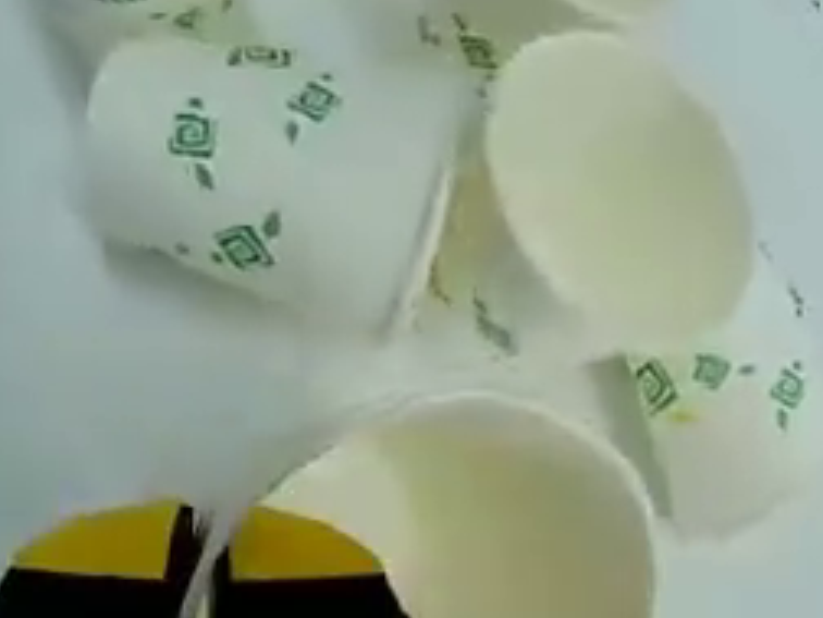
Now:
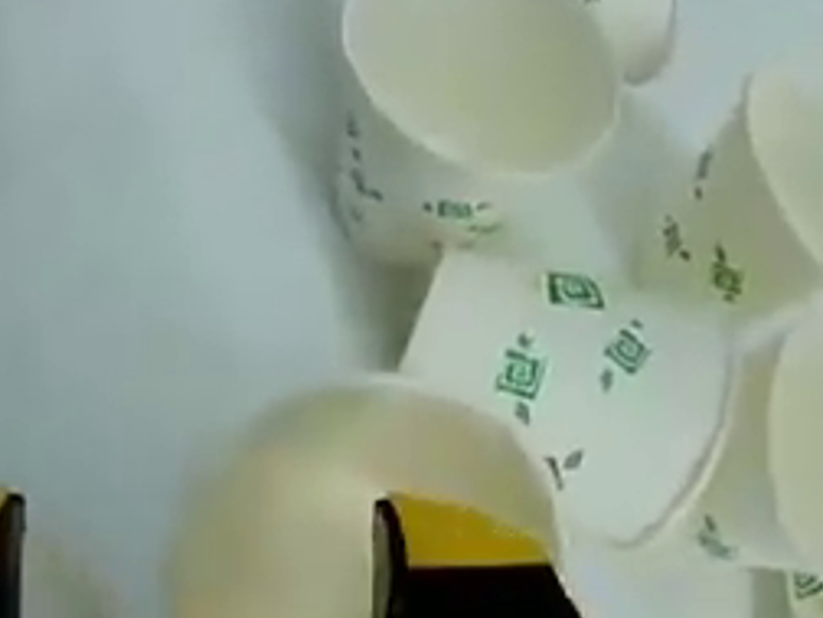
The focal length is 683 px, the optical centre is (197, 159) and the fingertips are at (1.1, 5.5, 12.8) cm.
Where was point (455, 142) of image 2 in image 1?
out of view
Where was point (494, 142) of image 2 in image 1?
out of view
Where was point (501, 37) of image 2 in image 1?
out of view
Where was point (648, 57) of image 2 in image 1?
out of view
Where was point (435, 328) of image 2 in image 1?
[101, 102]
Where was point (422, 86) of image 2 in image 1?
out of view
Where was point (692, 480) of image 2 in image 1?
[422, 237]
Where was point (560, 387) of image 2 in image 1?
[239, 144]
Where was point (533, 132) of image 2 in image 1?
out of view
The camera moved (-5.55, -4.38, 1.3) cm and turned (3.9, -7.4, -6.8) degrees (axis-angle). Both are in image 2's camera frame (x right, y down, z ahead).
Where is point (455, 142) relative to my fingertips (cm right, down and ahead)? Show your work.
Same point in image 1: out of view, so can't triangulate
Depth by eye: about 14.8 cm
Right of the camera: about 5.9 cm
Down from the camera: about -0.4 cm
Offset = (right, down, depth) - fingertips = (5.9, -0.4, 14.8) - (1.1, 5.5, 12.8) = (4.8, -5.9, 2.0) cm
Would the fingertips close on that exact spot? no
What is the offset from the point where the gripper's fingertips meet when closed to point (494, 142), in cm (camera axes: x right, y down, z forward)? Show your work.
Same point in image 1: out of view, so can't triangulate
Depth by eye: about 14.8 cm
Right of the camera: about 6.9 cm
Down from the camera: about -0.4 cm
Offset = (right, down, depth) - fingertips = (6.9, -0.4, 14.8) - (1.1, 5.5, 12.8) = (5.8, -5.9, 2.0) cm
Would the fingertips close on that exact spot? no
